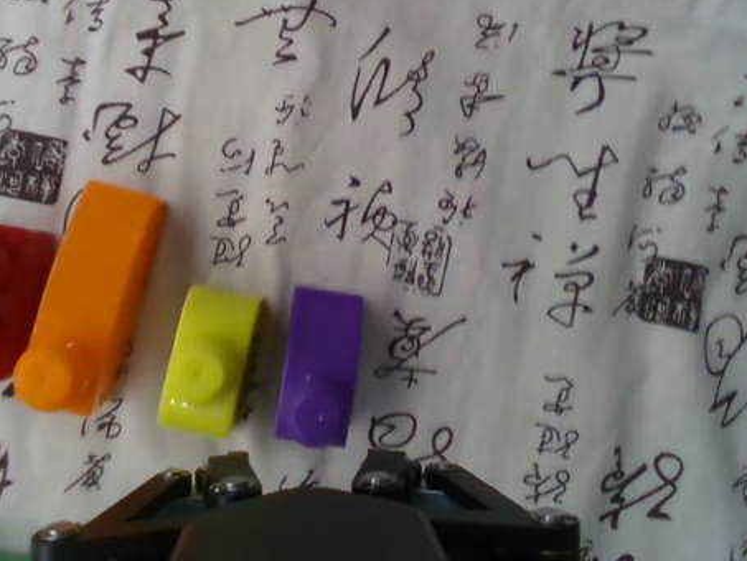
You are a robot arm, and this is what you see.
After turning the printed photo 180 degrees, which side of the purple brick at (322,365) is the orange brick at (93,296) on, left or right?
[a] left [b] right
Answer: b
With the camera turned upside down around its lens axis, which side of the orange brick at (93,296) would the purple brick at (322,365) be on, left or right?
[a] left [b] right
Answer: a
